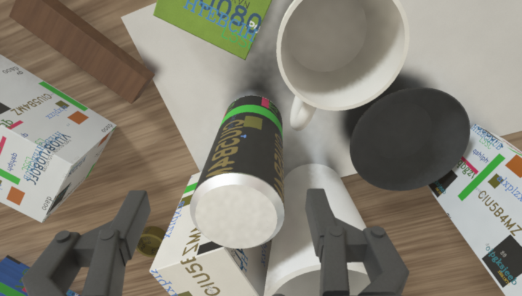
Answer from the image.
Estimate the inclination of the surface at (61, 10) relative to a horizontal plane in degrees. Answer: 89
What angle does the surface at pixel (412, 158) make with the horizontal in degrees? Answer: 39
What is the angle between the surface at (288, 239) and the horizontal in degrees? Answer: 85
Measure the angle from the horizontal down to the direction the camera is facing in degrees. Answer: 62
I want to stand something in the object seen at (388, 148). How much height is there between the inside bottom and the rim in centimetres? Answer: 2.3
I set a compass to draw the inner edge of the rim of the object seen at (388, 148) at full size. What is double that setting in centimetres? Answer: 9.4
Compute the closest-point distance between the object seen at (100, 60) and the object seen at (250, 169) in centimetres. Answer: 6.8
